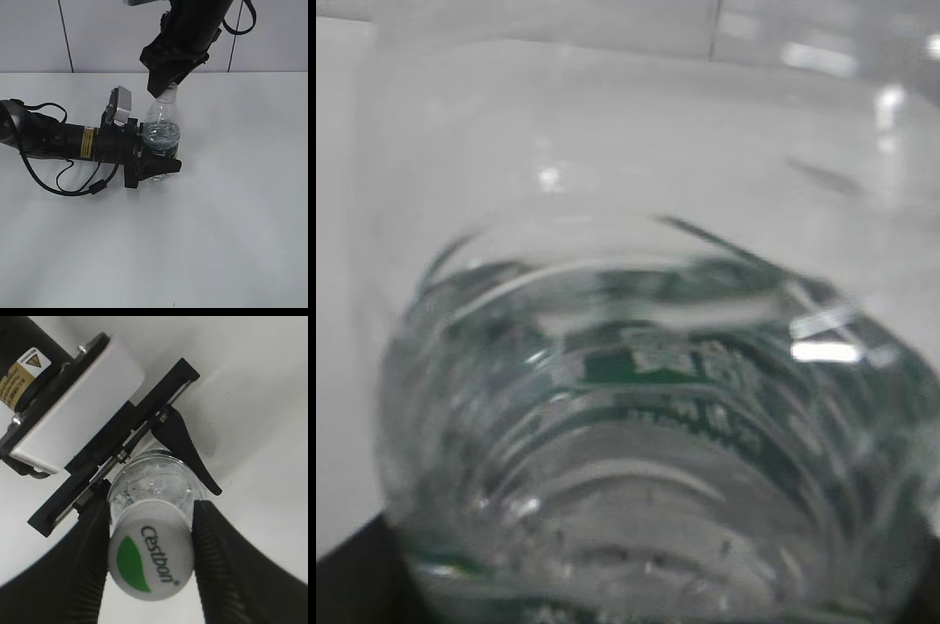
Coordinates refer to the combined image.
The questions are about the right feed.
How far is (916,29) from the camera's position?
0.64 meters

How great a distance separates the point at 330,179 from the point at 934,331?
28.6cm

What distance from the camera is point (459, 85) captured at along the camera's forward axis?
1.540 ft

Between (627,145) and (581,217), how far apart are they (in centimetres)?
11.0

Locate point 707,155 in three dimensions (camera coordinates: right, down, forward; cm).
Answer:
(5.1, -10.0, 40.5)

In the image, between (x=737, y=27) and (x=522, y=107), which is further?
(x=737, y=27)

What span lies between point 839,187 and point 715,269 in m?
0.15

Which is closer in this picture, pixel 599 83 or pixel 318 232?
pixel 318 232

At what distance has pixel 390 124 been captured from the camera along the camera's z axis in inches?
15.33

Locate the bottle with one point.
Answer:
(674,390)

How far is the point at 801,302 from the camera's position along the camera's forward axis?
27.1cm

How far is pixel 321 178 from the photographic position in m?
0.32

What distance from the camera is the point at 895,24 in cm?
63.5

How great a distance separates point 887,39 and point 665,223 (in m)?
0.46

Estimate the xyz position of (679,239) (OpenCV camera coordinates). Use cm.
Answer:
(2.5, -3.5, 30.7)

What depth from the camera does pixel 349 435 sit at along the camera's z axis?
18.5 cm

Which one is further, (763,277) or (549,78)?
(549,78)

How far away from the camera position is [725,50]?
0.64 m
